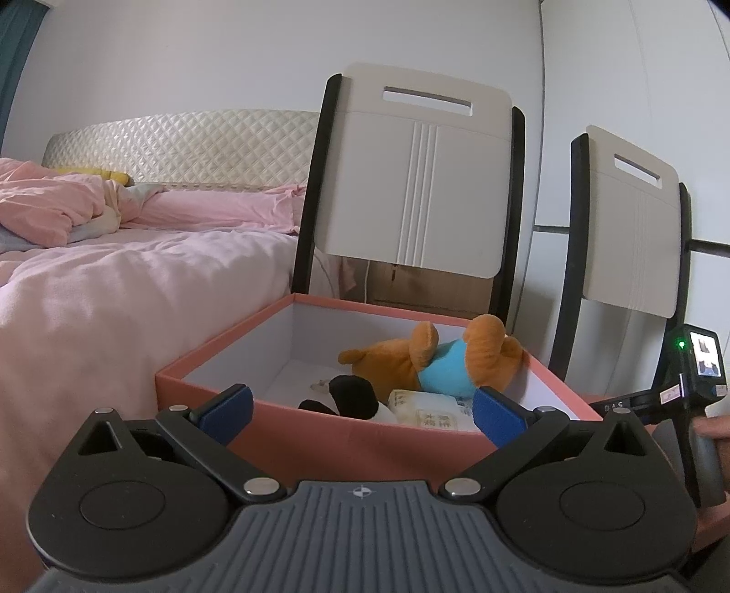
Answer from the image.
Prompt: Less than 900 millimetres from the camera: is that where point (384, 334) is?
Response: yes

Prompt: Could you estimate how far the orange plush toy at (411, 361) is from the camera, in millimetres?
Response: 370 millimetres

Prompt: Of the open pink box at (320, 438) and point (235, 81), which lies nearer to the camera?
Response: the open pink box at (320, 438)

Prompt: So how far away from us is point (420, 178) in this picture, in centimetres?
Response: 49.0 centimetres

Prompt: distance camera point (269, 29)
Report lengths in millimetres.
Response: 1147 millimetres

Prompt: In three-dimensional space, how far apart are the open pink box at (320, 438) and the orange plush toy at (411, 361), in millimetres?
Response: 215 millimetres

